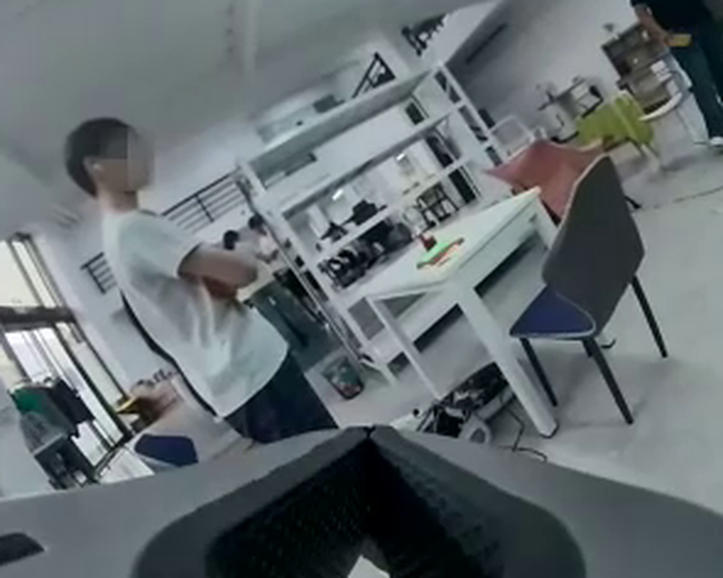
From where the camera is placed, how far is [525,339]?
126.7 cm

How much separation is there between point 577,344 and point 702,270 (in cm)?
66.3

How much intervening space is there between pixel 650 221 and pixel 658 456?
5.602 ft

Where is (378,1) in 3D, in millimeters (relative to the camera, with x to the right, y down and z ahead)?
(154, -2738, 2923)

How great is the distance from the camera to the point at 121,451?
3977 millimetres

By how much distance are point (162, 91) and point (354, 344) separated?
2551 mm

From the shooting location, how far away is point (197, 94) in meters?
2.816

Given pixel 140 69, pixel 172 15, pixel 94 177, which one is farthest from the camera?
pixel 140 69

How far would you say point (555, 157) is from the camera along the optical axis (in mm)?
2037

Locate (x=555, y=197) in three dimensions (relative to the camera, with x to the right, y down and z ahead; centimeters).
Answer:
(121.4, -55.6, 210.8)

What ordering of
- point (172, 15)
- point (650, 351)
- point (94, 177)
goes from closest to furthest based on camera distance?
point (94, 177)
point (650, 351)
point (172, 15)

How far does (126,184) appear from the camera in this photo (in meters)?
0.817

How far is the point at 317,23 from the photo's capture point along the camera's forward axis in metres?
2.779

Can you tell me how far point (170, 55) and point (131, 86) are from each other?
0.373 m

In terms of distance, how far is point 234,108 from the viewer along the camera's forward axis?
2990 millimetres

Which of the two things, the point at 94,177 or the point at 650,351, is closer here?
the point at 94,177

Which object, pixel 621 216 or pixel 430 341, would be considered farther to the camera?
pixel 430 341

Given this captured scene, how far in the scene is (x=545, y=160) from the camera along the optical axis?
6.763 feet

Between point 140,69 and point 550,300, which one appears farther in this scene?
point 140,69

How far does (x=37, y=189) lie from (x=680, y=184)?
16.056 ft

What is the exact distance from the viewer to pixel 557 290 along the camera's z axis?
35.47 inches

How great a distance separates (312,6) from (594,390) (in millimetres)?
3245

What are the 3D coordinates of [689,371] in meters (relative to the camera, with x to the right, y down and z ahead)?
(1.091, 0.305, 0.996)
